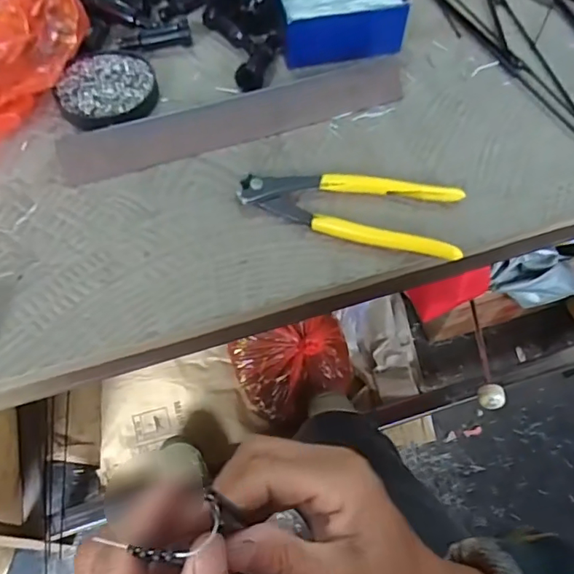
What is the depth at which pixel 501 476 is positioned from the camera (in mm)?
1072

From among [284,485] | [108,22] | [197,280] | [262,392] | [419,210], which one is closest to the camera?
[284,485]

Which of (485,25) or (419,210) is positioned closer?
(419,210)

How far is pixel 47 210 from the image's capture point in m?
0.39

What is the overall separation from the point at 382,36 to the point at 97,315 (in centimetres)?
34.4

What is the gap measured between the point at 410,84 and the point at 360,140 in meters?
0.08

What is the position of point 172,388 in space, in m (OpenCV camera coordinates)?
(-0.221, 0.196, 1.007)

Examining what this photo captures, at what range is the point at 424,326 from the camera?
123.7cm

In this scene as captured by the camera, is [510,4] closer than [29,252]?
No

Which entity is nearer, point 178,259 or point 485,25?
point 178,259

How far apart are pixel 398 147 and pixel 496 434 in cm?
87.7

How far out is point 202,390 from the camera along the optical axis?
3.337ft

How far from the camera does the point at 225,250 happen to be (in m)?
0.37

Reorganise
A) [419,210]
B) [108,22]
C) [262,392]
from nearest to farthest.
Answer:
[419,210] < [108,22] < [262,392]

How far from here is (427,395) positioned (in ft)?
3.34

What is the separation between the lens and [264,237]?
0.38 m

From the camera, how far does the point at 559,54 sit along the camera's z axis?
48.6 cm

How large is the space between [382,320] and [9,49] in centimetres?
92.8

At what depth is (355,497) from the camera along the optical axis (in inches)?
8.74

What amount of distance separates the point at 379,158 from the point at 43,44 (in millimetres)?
289

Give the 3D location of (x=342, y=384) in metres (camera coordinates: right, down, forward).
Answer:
(0.114, 0.200, 1.070)

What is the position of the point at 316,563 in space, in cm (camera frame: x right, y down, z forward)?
(1.2, 11.1, 20.9)

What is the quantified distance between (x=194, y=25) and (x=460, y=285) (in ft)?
1.82
